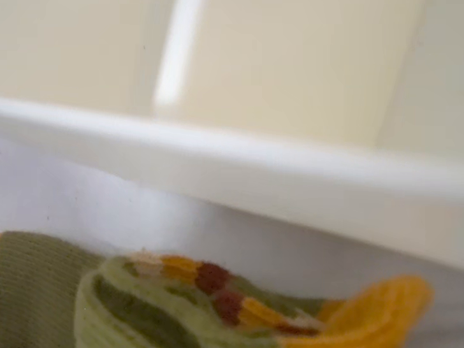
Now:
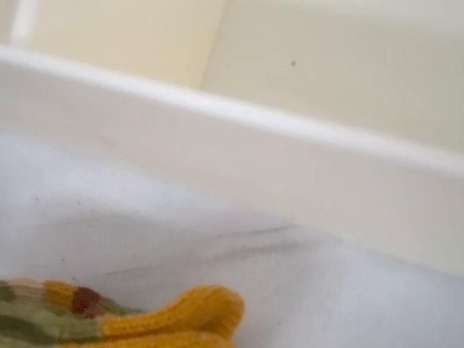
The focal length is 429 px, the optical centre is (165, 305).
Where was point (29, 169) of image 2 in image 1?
[168, 226]
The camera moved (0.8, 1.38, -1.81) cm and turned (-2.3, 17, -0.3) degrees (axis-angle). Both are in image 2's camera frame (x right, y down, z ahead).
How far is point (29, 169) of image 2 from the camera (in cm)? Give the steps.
Same point in image 1: (168, 226)
Lens distortion: small, but non-square pixels can throw off triangulation
Depth by eye ≈ 13.4 cm
